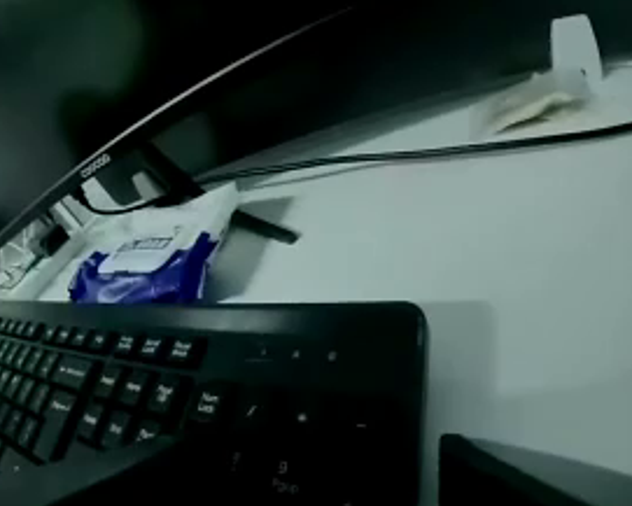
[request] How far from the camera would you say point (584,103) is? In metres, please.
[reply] 0.213 m
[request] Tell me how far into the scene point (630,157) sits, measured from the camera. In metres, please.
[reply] 0.164 m
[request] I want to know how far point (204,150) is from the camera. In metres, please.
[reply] 0.422 m
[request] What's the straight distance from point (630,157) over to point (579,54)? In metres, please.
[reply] 0.131 m
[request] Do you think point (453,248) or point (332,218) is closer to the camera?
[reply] point (453,248)
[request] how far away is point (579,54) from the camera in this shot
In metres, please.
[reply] 0.231 m
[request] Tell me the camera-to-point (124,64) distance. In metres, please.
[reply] 0.238 m
